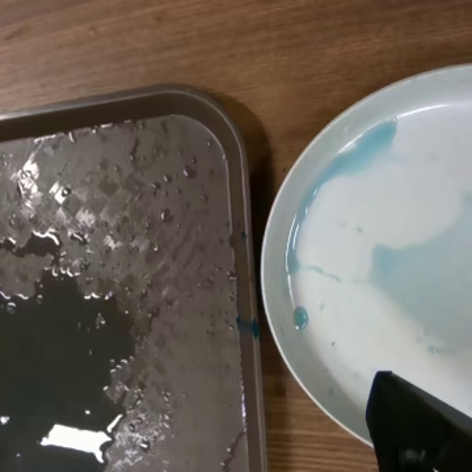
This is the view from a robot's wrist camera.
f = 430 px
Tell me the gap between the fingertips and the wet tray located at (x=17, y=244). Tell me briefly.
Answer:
I'd put it at 22.7 cm.
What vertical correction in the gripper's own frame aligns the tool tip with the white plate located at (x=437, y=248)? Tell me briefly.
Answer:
Move the gripper 2.5 cm down.
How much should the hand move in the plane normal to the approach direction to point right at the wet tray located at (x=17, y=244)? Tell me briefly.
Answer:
The gripper should go 11.0 cm left and 5.7 cm down.
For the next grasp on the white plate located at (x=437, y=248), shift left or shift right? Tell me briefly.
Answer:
Easy: right.
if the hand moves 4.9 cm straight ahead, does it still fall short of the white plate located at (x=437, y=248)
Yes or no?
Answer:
yes
